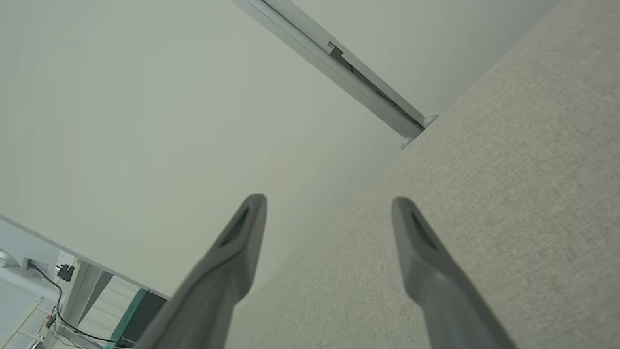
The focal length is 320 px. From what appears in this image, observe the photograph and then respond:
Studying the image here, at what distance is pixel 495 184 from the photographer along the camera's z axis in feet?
0.748

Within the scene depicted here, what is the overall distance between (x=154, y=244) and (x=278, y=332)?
29.86 inches

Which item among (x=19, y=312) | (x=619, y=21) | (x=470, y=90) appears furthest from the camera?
(x=19, y=312)

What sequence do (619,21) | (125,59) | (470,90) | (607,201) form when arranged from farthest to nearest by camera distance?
(125,59), (470,90), (619,21), (607,201)

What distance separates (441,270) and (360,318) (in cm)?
22.1

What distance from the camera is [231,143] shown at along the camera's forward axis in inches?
30.33

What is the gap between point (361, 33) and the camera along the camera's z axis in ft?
1.968

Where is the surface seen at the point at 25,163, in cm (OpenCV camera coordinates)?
(-77.2, -3.0, 89.8)

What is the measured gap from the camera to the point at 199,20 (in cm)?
63.3

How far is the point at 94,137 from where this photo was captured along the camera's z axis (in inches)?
32.21

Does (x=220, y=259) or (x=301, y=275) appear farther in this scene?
(x=301, y=275)

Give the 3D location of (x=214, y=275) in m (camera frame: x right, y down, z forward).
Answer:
(-0.022, 0.024, 0.076)

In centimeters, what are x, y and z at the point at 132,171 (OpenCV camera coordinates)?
(-46.1, -0.7, 86.2)

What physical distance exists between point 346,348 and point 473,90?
0.309 metres

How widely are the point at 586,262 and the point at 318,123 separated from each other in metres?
0.597

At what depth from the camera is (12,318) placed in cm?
215.0

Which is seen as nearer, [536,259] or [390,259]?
[536,259]

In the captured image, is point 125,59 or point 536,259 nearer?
point 536,259

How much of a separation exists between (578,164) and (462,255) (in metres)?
0.091

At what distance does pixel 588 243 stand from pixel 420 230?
13.0 centimetres

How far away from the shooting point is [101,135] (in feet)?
2.660

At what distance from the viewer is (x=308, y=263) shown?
1.447ft

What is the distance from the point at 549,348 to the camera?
139 millimetres
